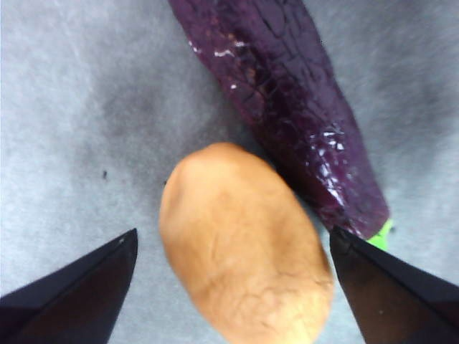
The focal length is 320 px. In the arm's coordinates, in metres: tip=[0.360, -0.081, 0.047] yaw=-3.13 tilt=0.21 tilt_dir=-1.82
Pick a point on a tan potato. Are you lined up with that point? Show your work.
Tan potato: pixel (244, 251)
Spot straight below the gripper: (234, 238)
Offset right in the image ≈ 0.003 m
Offset up in the image ≈ 0.001 m
Image right, in the arm's axes = (cos(yaw), sin(yaw)) = (cos(-3.13), sin(-3.13)) = (-1.000, -0.012)
Image up, in the arm's axes = (-sin(yaw), cos(yaw)) = (0.012, -1.000)
Move = offset right × image right + offset up × image up = 0.003 × (-1.000, -0.012) + 0.001 × (0.012, -1.000) = (-0.003, -0.001) m
New position = tip + move = (0.360, -0.081) + (-0.003, -0.001) = (0.357, -0.082) m
Distance to move = √((-0.003)² + (-0.001)²) = 0.003 m
Lined up (within 0.02 m)? 0.003 < 0.02, so yes
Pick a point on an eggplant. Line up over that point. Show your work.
Eggplant: pixel (260, 46)
Spot straight below the gripper: (234, 238)
Offset right in the image ≈ 0.012 m
Offset up in the image ≈ 0.076 m
Image right, in the arm's axes = (cos(yaw), sin(yaw)) = (cos(-3.13), sin(-3.13)) = (-1.000, -0.012)
Image up, in the arm's axes = (-sin(yaw), cos(yaw)) = (0.012, -1.000)
Move = offset right × image right + offset up × image up = 0.012 × (-1.000, -0.012) + 0.076 × (0.012, -1.000) = (-0.011, -0.076) m
New position = tip + move = (0.360, -0.081) + (-0.011, -0.076) = (0.349, -0.157) m
Distance to move = √((-0.011)² + (-0.076)²) = 0.077 m
Lined up before moving (within 0.02 m)? 0.077 ≥ 0.02, so no
